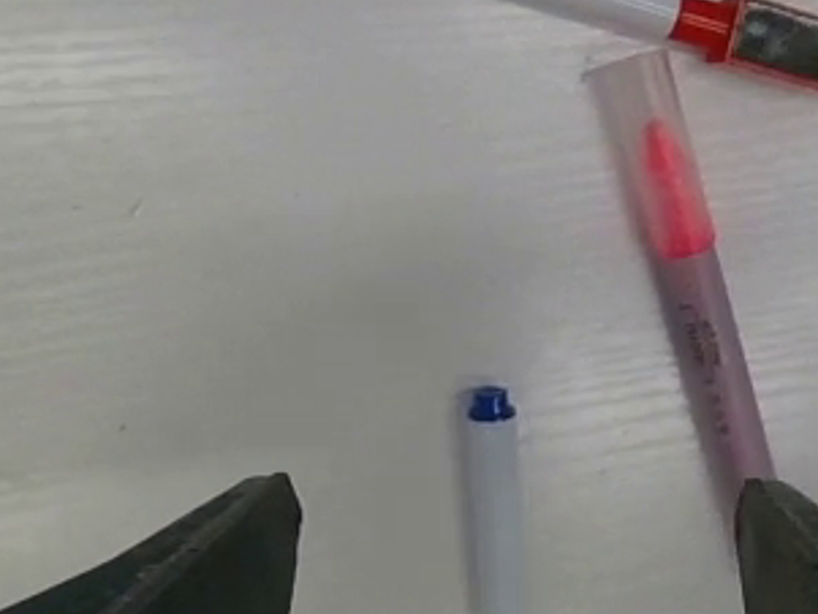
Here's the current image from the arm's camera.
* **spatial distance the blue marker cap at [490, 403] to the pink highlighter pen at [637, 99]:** 6.5 centimetres
